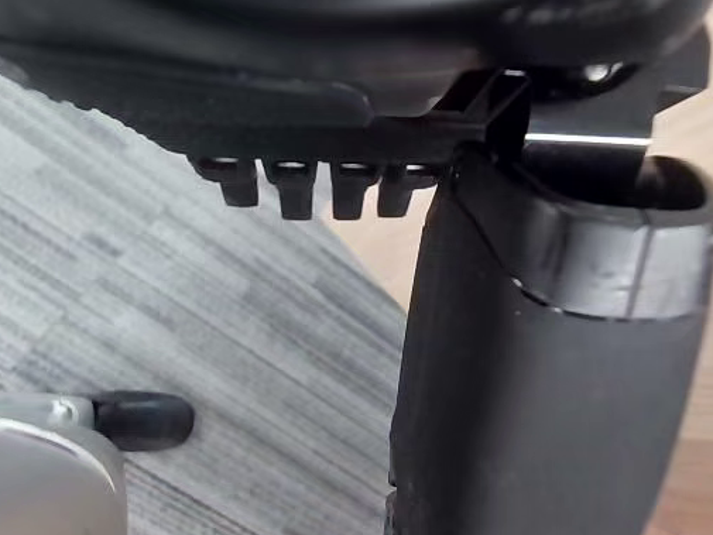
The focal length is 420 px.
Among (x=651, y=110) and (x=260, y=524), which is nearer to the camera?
(x=651, y=110)

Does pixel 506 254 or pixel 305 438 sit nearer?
pixel 506 254

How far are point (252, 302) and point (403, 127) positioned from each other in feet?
1.864

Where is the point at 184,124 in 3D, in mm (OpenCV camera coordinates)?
(-32, -26, 80)

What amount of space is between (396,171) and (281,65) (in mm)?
70

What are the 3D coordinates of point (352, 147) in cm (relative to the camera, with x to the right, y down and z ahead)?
(-0.1, -2.6, 9.2)

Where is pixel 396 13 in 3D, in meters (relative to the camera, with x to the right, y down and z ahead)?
(0.004, -0.023, 0.040)

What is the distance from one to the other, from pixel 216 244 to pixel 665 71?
617 mm

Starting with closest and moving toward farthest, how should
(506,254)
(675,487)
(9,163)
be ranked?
(506,254), (675,487), (9,163)

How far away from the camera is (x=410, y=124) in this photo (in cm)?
8.0

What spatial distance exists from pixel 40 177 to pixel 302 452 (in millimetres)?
511

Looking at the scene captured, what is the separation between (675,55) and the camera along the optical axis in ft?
0.209

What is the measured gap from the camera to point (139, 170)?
616 mm

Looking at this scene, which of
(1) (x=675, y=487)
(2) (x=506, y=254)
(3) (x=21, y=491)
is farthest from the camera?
(1) (x=675, y=487)

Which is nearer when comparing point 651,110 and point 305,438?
point 651,110

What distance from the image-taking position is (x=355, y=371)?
0.646 meters

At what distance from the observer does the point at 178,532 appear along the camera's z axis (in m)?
0.512

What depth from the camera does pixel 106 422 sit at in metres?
0.478

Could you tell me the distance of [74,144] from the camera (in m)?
0.594

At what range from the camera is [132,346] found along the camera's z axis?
55.0cm

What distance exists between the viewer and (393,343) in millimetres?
682

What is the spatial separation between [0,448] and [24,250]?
1.595ft

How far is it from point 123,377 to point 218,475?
17.4cm
